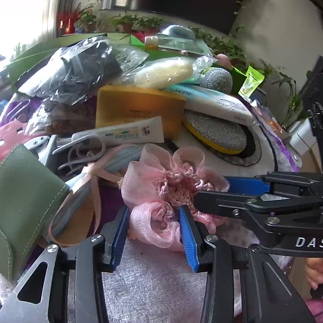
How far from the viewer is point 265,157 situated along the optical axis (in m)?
0.23

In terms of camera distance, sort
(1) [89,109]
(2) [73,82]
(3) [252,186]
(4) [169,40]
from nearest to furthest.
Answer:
(2) [73,82], (3) [252,186], (1) [89,109], (4) [169,40]

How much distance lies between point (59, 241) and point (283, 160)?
0.38 metres

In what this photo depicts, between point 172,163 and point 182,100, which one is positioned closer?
point 172,163

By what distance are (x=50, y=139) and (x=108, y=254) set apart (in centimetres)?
12.3

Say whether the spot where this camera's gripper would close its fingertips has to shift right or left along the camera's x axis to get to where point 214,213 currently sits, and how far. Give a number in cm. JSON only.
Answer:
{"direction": "right", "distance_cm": 4.5}

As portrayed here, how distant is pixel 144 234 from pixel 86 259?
4.6cm

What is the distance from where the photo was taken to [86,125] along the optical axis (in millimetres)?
152

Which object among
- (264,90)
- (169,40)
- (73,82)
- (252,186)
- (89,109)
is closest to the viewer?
(73,82)

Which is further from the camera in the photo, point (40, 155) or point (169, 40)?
point (169, 40)

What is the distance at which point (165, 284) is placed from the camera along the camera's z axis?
89 mm

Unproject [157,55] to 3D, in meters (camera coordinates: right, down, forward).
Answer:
(-0.005, -0.198, 0.237)

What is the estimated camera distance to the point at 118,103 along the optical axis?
0.14m

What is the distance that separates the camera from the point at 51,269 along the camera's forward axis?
0.04 meters

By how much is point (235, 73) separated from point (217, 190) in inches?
13.06

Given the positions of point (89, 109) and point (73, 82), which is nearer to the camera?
point (73, 82)

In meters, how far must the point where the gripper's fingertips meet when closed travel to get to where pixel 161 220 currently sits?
0.03

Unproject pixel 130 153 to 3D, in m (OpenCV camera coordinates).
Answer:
(-0.029, -0.007, 0.139)

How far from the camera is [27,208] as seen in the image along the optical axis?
0.07 meters

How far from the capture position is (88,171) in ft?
0.36

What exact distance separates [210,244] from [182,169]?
6.6cm

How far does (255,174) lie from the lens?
192mm

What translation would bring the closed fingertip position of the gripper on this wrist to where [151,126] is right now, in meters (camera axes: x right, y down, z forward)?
(-0.005, -0.078, 0.028)

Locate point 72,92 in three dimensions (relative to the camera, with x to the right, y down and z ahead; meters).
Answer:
(-0.074, -0.060, 0.103)

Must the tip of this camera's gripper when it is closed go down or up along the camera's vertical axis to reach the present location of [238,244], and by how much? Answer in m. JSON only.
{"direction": "down", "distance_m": 0.041}

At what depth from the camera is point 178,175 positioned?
0.390 feet

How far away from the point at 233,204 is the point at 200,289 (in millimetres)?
78
